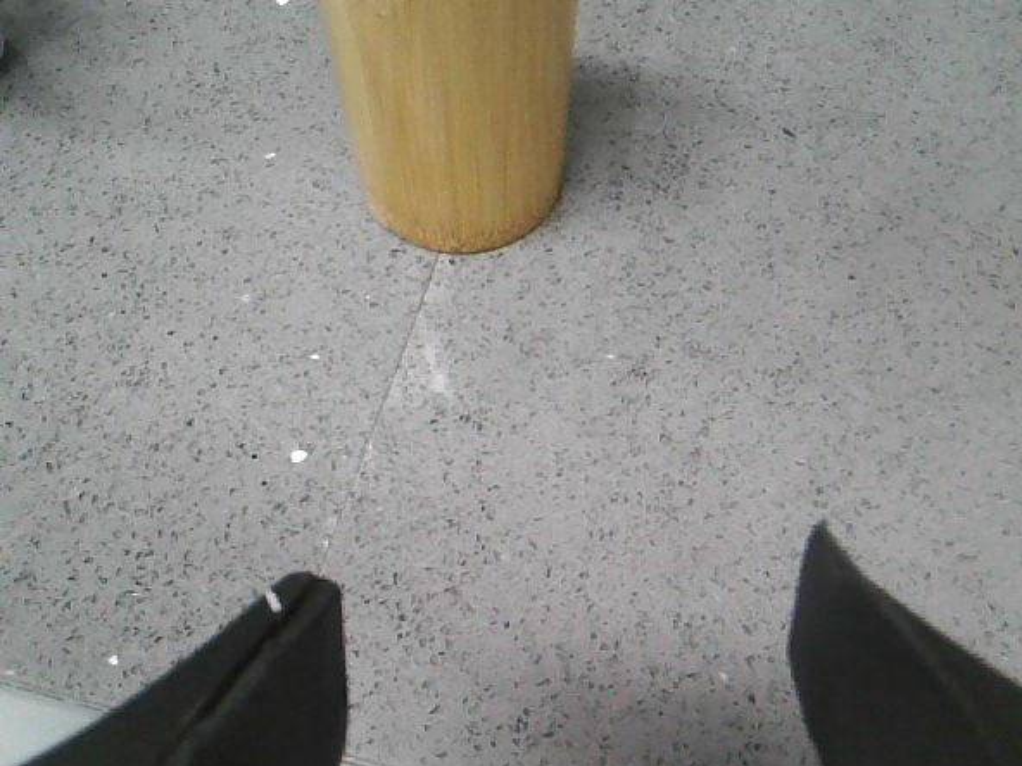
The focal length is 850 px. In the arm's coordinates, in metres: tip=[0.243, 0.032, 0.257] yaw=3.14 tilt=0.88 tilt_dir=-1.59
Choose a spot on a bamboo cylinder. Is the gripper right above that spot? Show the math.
Bamboo cylinder: pixel (454, 85)
Where the gripper would land: (559, 760)
Error right in the picture ≈ -0.028 m
Error up in the picture ≈ 0.176 m
Picture right, in the arm's axes = (cos(yaw), sin(yaw)) = (cos(3.14), sin(3.14)) = (-1.000, 0.002)
Picture up, in the arm's axes = (-sin(yaw), cos(yaw)) = (-0.002, -1.000)
Move = error right × picture right + error up × picture up = -0.028 × (-1.000, 0.002) + 0.176 × (-0.002, -1.000) = (0.028, -0.176) m
Target = tip + move = (0.243, 0.032) + (0.028, -0.176) = (0.271, -0.144) m
Distance to move = √(0.028² + (-0.176)²) = 0.178 m
Lined up (within 0.02 m)? 0.178 ≥ 0.02, so no
